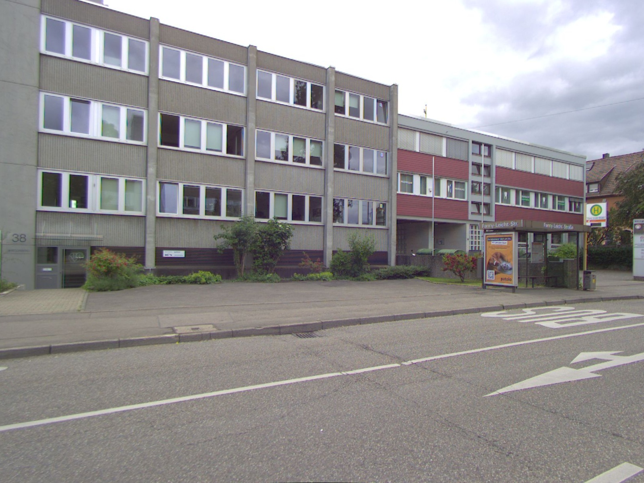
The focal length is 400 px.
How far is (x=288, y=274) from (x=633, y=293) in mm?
15355

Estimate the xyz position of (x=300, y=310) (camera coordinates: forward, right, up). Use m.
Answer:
(9.54, -0.53, -1.61)

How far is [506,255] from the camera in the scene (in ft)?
47.1

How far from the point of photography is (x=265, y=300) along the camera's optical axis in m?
10.6

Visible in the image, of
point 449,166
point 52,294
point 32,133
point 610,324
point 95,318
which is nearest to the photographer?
point 95,318

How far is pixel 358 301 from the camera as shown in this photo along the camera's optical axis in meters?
10.9

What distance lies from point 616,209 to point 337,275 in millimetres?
28701

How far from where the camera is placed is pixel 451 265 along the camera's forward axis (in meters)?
18.9

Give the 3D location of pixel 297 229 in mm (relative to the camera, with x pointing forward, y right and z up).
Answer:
(22960, -1404, 684)

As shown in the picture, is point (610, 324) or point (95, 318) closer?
point (95, 318)

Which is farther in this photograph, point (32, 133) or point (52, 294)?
point (32, 133)

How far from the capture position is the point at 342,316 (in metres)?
9.10

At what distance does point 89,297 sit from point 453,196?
85.7 feet

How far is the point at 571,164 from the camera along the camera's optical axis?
126ft

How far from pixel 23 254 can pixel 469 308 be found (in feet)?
57.4

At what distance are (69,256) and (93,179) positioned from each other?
6.07 metres

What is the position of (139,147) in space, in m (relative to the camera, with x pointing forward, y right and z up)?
(18.85, -8.67, 4.30)

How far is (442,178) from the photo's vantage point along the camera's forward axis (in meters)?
29.9

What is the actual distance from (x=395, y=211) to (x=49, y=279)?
20127 mm

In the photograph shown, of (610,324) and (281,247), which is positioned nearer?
(610,324)

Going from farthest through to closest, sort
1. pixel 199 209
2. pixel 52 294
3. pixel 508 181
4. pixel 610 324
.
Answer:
pixel 508 181
pixel 199 209
pixel 52 294
pixel 610 324

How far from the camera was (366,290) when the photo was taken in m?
13.4

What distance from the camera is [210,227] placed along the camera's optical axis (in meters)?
20.5
